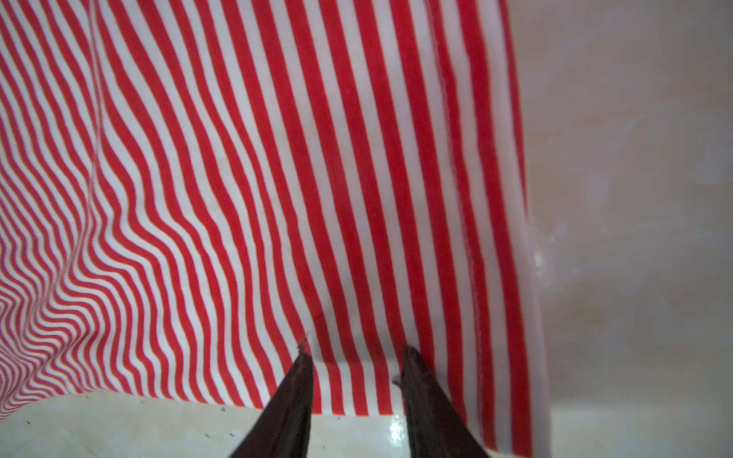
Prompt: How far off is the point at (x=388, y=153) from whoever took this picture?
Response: Around 8.0cm.

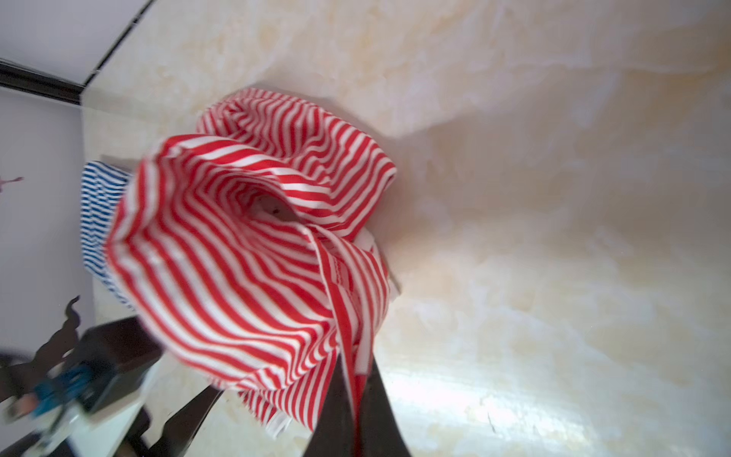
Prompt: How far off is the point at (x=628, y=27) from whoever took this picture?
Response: Around 11.3cm.

